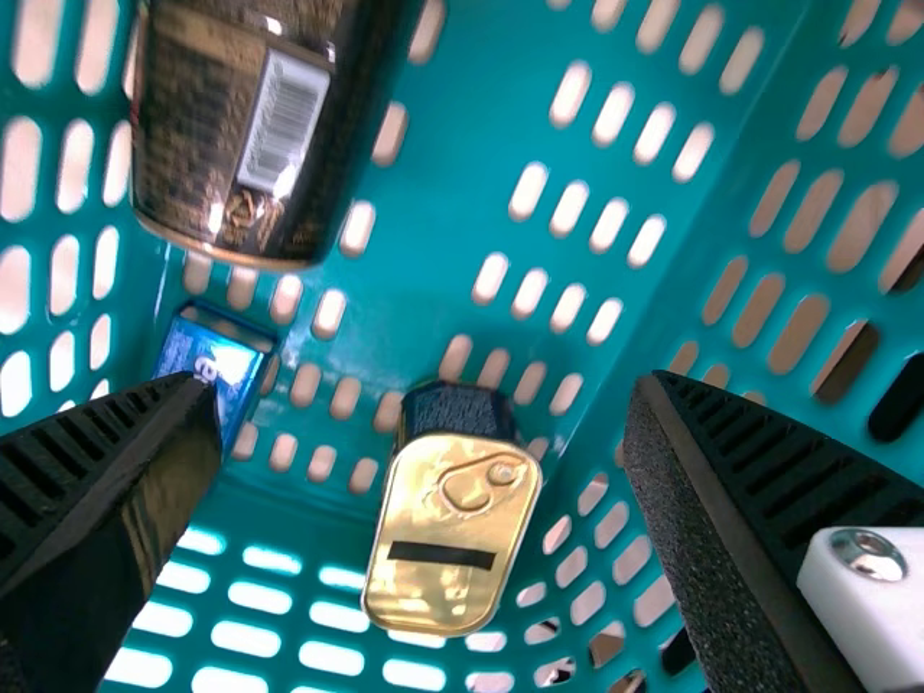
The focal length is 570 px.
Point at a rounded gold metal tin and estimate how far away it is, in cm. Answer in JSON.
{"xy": [451, 536], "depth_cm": 21.8}
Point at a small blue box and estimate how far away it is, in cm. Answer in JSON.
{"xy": [218, 360], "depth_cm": 21.4}
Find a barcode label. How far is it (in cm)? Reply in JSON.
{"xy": [285, 124], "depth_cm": 14.2}
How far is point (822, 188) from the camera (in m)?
0.173
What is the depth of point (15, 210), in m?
0.139
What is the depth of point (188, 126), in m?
0.141
